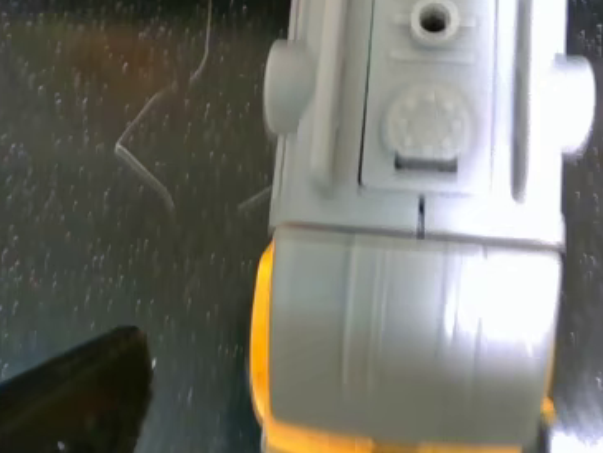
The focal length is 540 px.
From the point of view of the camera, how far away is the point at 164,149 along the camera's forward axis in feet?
0.50

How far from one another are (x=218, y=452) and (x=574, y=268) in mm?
104

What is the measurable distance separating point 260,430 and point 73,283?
0.206 ft

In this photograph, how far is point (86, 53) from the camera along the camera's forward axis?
157 mm

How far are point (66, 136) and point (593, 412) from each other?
0.521 ft

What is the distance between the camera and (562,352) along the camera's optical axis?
0.435 feet

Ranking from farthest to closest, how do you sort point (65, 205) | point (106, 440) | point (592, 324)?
point (65, 205) → point (592, 324) → point (106, 440)

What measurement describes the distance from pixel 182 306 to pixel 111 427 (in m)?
0.05

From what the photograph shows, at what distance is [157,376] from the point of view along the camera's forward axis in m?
0.15

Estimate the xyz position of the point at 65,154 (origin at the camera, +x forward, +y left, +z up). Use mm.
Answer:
(155, 64, 20)

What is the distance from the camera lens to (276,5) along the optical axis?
5.92 inches

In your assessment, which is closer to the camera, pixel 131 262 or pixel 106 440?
pixel 106 440

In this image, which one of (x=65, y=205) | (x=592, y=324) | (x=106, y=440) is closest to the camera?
(x=106, y=440)

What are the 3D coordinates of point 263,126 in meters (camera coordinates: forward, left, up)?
(0.148, 0.010, 0.027)

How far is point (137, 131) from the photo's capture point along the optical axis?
0.15 m

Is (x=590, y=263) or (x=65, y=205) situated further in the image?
(x=65, y=205)

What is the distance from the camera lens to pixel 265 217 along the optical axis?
145 millimetres

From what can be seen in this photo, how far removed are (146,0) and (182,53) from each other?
0.064 feet

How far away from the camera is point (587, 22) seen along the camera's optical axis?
0.14m

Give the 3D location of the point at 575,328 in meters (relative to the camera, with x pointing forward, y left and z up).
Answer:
(0.133, -0.072, -0.027)

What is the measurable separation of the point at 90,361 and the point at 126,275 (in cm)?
6.1

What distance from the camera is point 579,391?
5.17 inches
